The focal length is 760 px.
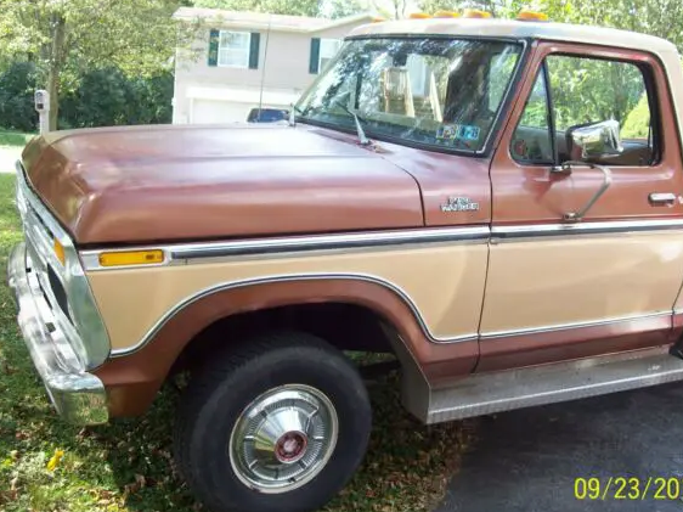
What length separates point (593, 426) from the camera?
4.44 meters

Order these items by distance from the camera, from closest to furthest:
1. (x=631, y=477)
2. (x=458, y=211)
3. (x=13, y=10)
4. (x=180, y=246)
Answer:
(x=180, y=246) < (x=458, y=211) < (x=631, y=477) < (x=13, y=10)

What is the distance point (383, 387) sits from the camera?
4.64 meters

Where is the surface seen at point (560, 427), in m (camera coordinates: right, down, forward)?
(1.28, 1.00, 4.40)

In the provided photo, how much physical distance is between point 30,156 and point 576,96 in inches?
108

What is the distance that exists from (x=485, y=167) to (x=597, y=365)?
134 cm

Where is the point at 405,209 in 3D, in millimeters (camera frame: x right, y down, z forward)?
(259, -187, 3084)

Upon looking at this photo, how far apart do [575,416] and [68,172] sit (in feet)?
10.6

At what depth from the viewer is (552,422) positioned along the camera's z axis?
4.46m

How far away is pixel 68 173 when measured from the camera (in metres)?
2.93

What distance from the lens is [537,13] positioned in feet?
12.5

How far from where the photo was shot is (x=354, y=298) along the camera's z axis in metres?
3.02

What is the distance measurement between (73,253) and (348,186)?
1.06m

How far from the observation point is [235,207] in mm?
2792

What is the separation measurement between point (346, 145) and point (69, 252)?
4.81 ft

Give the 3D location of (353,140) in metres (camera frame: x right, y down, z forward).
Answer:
(0.06, -0.56, 3.72)

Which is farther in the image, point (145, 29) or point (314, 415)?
point (145, 29)

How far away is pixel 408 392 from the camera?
11.3 ft

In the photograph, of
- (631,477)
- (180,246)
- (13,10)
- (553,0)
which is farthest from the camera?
(13,10)

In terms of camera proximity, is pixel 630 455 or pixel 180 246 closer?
pixel 180 246

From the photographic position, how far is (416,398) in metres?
3.40

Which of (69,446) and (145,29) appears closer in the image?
(69,446)

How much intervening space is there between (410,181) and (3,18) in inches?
658
